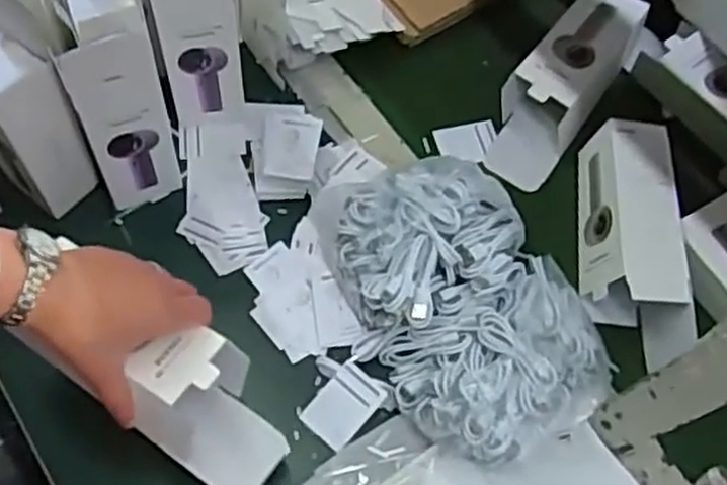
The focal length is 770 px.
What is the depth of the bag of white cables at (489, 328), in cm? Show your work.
Edge pixels: (384, 172), (528, 450)
True size: about 27.4 cm
Apparent size = sqrt((528 - 384)^2 + (450 - 172)^2) = 313 px
Depth = focal length * true size / apparent size = 770 * 27.4 / 313 = 67.4 cm
